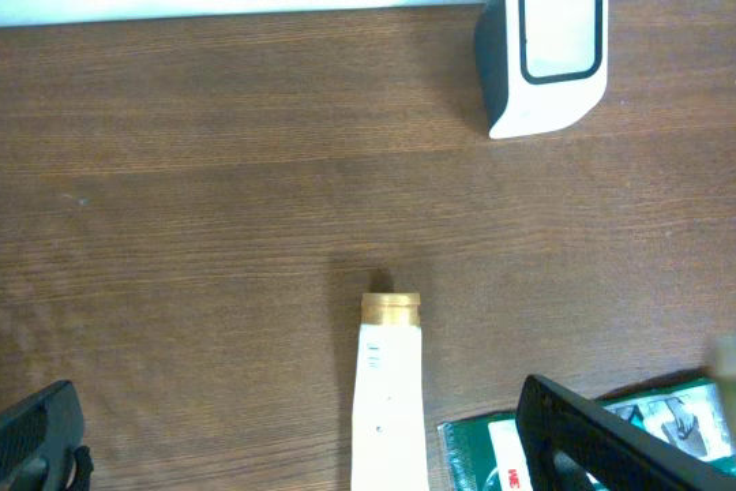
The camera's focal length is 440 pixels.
Looking down the gripper's axis, the fingertips are behind the white barcode scanner at pixel (539, 36) by 0.326 m.
Seen from the wrist camera, the white barcode scanner at pixel (539, 36) is offset from the fingertips by 0.192 m to the right.
